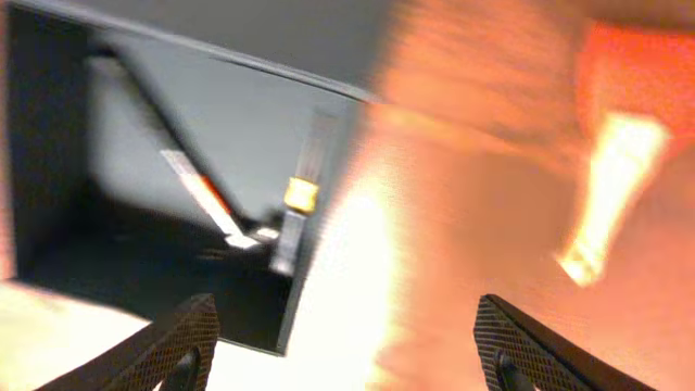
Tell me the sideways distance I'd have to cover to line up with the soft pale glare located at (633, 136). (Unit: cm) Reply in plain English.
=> Estimate: 20.3 centimetres right.
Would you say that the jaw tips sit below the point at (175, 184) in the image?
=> Yes.
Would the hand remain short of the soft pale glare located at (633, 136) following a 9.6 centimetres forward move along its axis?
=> yes
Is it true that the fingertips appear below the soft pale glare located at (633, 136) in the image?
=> Yes.
